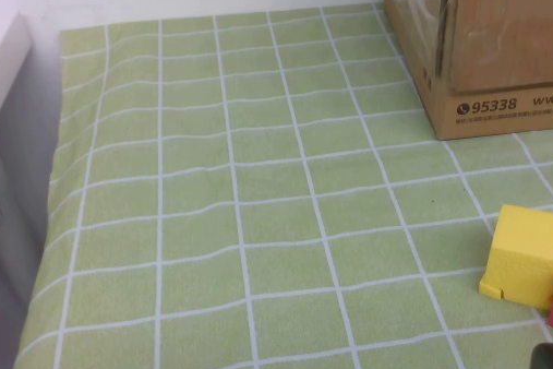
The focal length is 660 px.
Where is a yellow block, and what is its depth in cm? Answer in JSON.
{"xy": [531, 237], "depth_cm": 34.6}
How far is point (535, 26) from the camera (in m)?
0.41
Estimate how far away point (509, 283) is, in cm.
35.3
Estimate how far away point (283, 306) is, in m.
0.36
